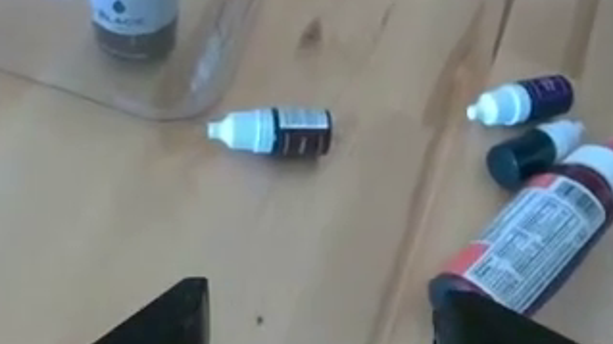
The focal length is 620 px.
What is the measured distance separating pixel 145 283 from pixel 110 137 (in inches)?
2.46

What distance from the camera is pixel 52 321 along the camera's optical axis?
21.3 centimetres

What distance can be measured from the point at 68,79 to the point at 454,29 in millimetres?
183

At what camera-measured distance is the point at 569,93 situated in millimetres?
287

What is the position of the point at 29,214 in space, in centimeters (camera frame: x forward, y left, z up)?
(22.8, 10.4, -1.6)

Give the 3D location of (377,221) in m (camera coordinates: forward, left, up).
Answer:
(0.257, -0.029, -0.021)

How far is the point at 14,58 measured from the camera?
0.831 feet

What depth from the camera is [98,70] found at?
0.260m

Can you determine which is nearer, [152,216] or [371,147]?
[152,216]

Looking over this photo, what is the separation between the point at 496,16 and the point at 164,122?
0.579ft

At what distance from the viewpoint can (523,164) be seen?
26.7 centimetres

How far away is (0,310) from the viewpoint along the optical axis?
21.1cm

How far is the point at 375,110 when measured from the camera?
28.1cm

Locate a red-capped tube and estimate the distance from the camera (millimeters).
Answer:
[540,229], 232 millimeters

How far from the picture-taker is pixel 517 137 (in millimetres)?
274

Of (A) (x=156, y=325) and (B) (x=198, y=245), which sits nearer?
(A) (x=156, y=325)

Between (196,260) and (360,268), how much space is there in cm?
6.4

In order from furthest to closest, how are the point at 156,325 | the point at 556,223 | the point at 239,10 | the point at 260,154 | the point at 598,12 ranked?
the point at 598,12
the point at 239,10
the point at 260,154
the point at 556,223
the point at 156,325
